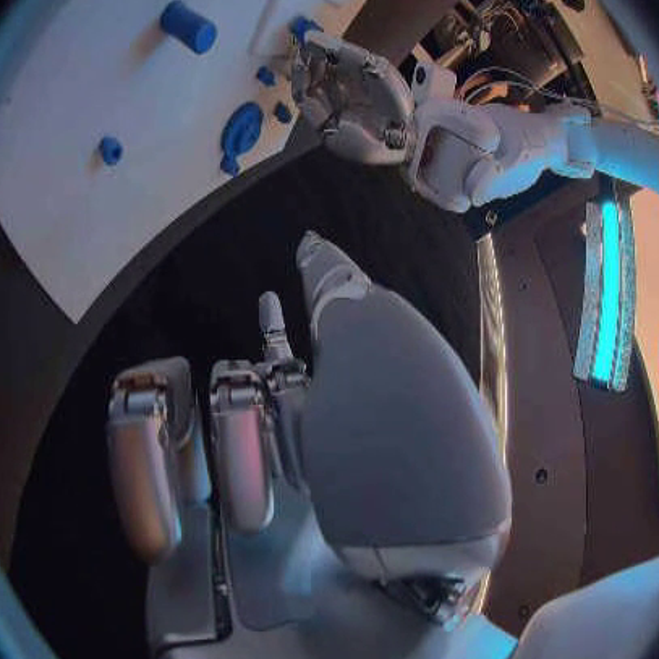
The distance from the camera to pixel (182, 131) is 14 cm.
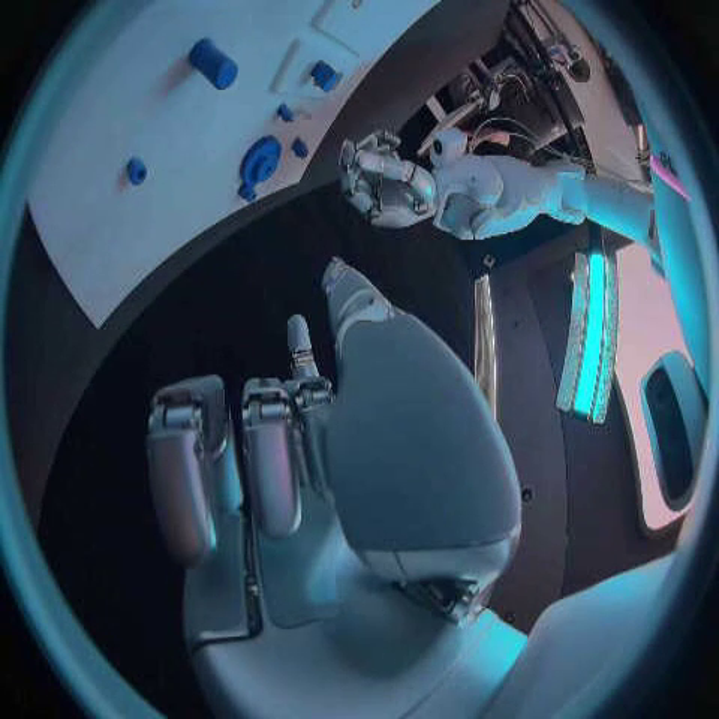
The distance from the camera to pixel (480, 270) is 233 cm.
